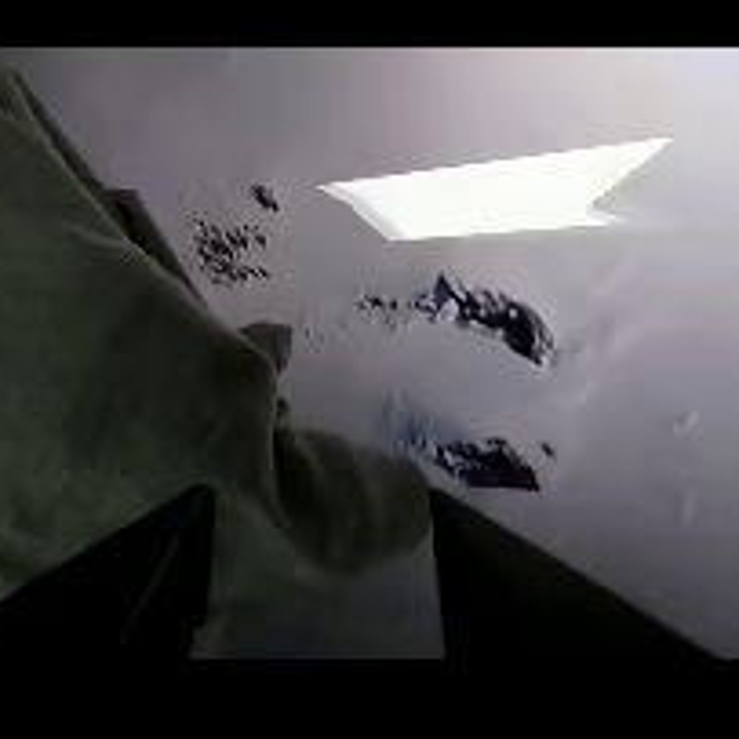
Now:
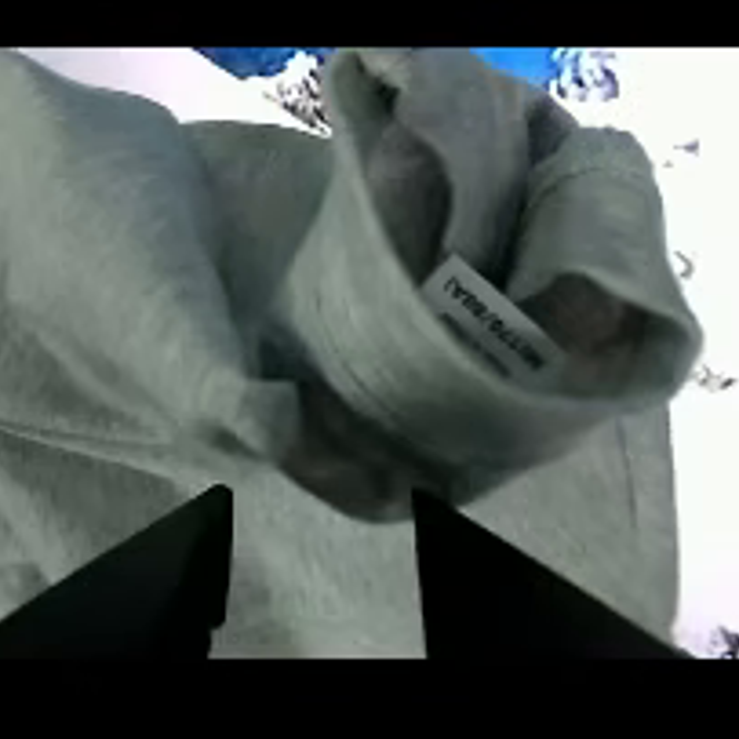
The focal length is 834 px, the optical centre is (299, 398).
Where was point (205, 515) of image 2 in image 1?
on the gripper
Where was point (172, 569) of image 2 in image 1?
on the gripper
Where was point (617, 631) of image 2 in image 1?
on the gripper
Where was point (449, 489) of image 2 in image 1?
moved
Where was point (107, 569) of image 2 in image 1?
on the gripper
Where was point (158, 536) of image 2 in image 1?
on the gripper
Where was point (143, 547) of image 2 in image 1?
on the gripper
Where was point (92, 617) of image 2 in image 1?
on the gripper
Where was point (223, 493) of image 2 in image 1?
on the gripper
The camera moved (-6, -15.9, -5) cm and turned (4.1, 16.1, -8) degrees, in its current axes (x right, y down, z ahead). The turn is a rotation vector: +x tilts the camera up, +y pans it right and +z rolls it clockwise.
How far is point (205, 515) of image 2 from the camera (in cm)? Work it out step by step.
In image 1: it moves with the camera, so can't triangulate
Depth ~ 14.6 cm
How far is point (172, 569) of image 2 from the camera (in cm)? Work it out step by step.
In image 1: it moves with the camera, so can't triangulate
Depth ~ 12.4 cm
